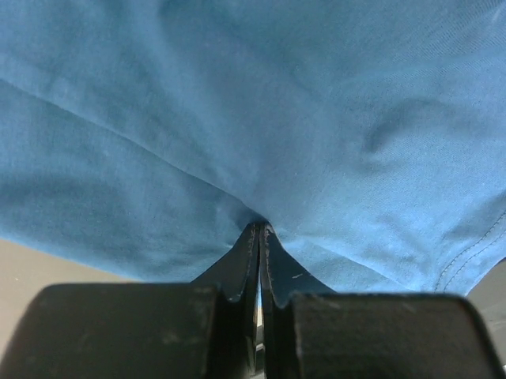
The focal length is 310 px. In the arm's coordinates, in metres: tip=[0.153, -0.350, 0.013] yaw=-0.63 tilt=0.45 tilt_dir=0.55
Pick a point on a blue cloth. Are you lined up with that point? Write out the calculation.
Blue cloth: pixel (166, 124)
Spot straight below the gripper: (258, 229)
Gap right in the picture ≈ -0.037 m
Gap up in the picture ≈ 0.054 m
Picture right, in the arm's axes = (cos(yaw), sin(yaw)) = (cos(-0.63), sin(-0.63)) = (0.808, -0.589)
Picture up, in the arm's axes = (-sin(yaw), cos(yaw)) = (0.589, 0.808)
Move = gap right × picture right + gap up × picture up = -0.037 × (0.808, -0.589) + 0.054 × (0.589, 0.808) = (0.002, 0.065) m
Target = tip + move = (0.153, -0.350) + (0.002, 0.065) = (0.155, -0.285) m
Length of the move = √(0.002² + 0.065²) = 0.065 m
Lined up (within 0.02 m)? 0.065 ≥ 0.02, so no
